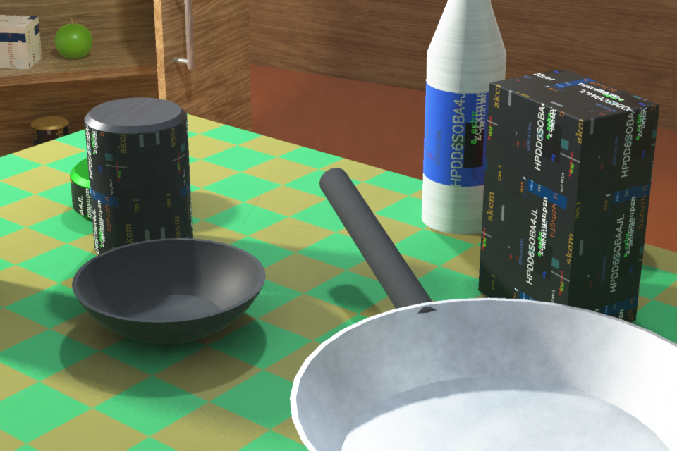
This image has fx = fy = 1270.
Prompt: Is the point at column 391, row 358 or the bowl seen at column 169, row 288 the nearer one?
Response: That would be the point at column 391, row 358.

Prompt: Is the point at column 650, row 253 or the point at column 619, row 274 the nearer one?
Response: That would be the point at column 619, row 274.

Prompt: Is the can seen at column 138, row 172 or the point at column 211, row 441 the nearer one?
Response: That would be the point at column 211, row 441.

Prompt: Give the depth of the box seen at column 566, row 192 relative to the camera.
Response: I'd say 79.4 centimetres.

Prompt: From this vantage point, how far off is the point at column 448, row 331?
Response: Approximately 78.3 centimetres.

